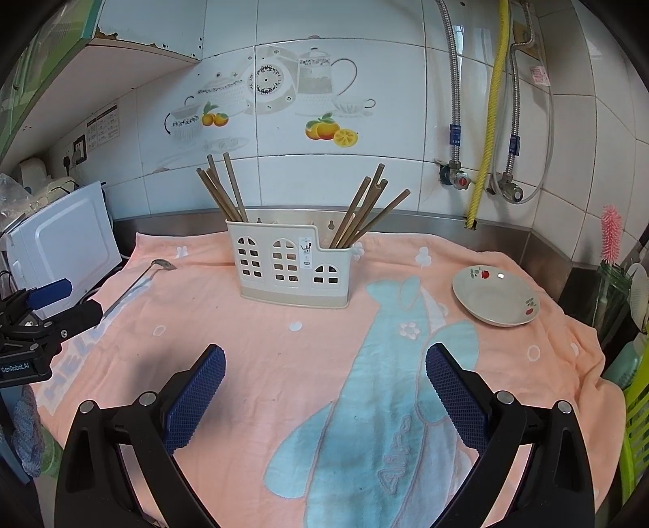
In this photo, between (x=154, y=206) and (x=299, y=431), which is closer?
(x=299, y=431)

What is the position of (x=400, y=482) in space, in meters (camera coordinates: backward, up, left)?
(-0.173, -0.202, -0.075)

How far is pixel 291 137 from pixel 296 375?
0.416 m

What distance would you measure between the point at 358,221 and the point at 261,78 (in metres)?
0.360

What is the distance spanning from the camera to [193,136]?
427mm

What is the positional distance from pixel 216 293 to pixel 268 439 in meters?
0.294

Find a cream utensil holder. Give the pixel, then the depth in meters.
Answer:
[290, 264], 0.372 meters

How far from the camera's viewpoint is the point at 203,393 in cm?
8.4

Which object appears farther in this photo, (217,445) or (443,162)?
(443,162)

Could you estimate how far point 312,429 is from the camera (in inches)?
9.14

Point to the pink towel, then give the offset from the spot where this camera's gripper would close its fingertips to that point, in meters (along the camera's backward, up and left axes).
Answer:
[284,366], offset (-0.178, -0.080, 0.052)

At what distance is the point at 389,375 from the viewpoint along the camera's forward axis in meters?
0.291

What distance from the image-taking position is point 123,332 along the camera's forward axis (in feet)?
1.077

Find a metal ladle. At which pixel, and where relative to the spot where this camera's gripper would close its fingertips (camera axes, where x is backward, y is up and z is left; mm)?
[162,263], offset (-342, 64, 360)

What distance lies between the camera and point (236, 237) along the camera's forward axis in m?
0.366

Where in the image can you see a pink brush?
(611,234)

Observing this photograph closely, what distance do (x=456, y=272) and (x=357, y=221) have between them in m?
0.288

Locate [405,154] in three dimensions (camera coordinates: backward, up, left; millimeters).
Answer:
(-425, 236, -158)

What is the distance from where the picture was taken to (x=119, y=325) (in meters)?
0.337

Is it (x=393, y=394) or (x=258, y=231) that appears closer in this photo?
(x=393, y=394)

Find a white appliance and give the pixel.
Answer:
(65, 240)

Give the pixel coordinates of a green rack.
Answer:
(635, 427)

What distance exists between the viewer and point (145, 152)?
17.43 inches
